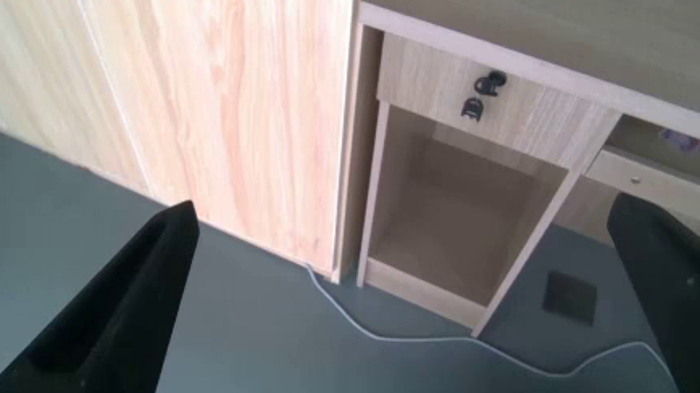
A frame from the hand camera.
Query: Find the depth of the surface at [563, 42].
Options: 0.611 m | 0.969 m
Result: 0.611 m
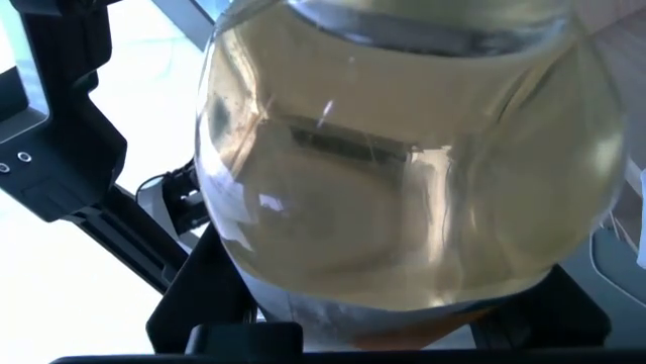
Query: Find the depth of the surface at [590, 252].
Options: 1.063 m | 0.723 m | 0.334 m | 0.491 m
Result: 1.063 m
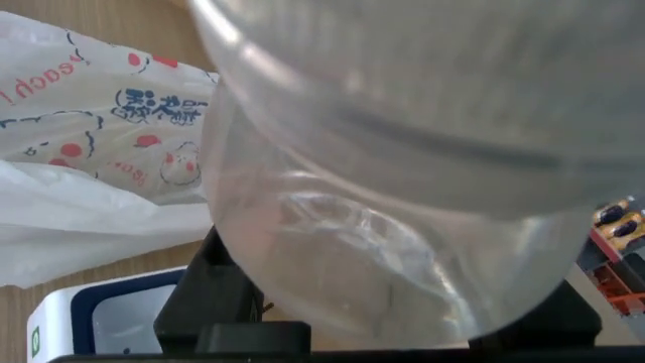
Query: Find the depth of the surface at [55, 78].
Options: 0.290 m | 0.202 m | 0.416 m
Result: 0.290 m
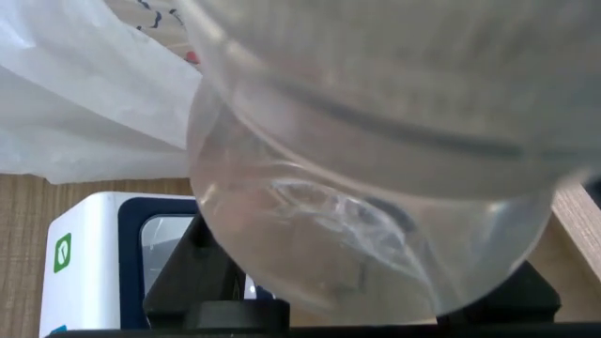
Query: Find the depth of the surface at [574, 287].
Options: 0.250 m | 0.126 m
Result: 0.250 m
